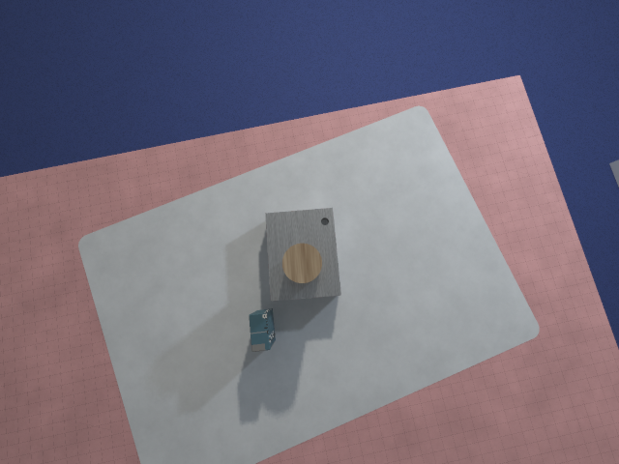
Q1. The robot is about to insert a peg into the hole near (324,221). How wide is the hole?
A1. 11mm

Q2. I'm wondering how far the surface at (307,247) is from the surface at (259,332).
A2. 130mm

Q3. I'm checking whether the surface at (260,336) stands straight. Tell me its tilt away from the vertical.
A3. 90 deg

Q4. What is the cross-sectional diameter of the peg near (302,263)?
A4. 48mm

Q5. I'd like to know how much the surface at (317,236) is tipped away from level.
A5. 0 deg

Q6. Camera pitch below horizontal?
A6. 81 deg

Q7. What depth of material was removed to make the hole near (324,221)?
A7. 11mm

